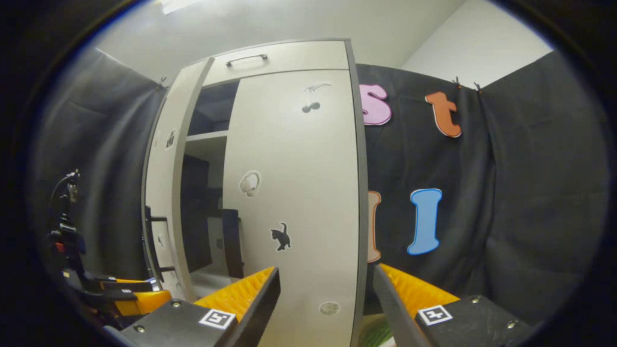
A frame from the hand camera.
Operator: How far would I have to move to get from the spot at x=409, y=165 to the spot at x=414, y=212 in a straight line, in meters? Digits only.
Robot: 0.215
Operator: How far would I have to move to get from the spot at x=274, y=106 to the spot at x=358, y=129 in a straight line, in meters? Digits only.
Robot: 0.177
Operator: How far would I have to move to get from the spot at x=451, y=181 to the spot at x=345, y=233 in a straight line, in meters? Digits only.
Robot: 0.641
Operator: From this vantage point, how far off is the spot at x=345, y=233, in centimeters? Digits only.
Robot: 31.8
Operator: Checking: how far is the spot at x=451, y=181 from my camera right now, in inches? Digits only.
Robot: 25.6
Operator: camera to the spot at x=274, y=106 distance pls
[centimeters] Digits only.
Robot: 36.9
